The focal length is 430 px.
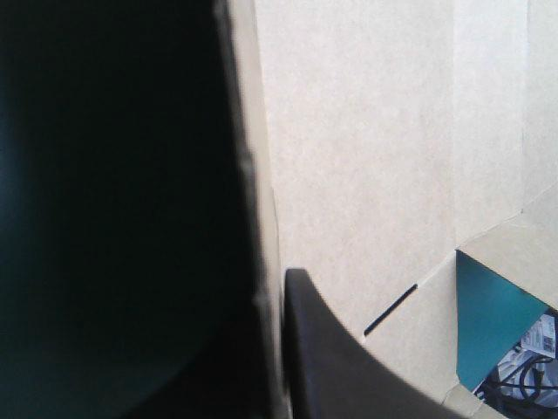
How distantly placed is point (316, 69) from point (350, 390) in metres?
0.156

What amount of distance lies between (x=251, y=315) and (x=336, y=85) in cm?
14.1

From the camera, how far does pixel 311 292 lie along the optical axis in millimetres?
100

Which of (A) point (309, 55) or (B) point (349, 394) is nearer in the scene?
(B) point (349, 394)

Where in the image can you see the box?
(366, 158)

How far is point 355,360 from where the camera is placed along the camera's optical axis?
0.074 m

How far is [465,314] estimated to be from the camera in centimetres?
33.2

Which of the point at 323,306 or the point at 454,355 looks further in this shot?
the point at 454,355

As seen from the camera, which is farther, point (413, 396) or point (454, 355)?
point (454, 355)

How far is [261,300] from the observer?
0.318 feet

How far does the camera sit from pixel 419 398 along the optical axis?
0.203 ft

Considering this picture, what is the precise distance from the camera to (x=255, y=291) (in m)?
0.101

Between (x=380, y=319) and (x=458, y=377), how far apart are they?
5.35 inches

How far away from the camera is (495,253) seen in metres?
0.335

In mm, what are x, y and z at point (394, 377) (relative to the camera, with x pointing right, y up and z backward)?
(19, -30, -69)

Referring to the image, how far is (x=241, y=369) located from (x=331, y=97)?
155mm

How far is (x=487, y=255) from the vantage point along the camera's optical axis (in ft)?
1.087

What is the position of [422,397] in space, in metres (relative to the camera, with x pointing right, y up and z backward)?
(0.021, -0.030, -0.062)
